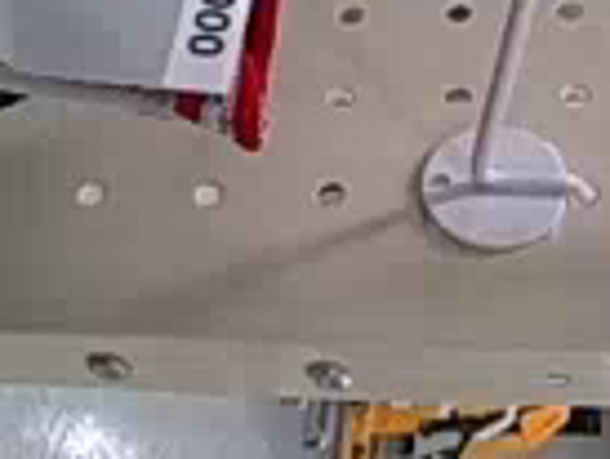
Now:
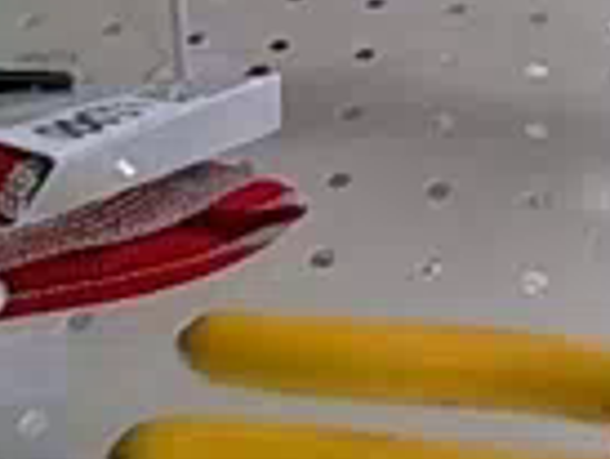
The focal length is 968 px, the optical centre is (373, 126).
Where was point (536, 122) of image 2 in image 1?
out of view
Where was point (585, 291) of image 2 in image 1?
out of view
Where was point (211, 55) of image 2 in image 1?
out of view
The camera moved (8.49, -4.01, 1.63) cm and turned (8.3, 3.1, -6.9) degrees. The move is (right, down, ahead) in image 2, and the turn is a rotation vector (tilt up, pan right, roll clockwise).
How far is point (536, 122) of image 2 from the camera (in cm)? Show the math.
Match in image 1: out of view, so can't triangulate
Depth by eye ≈ 30.2 cm
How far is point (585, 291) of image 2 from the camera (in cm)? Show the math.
Match in image 1: out of view, so can't triangulate
Depth by eye ≈ 25.5 cm
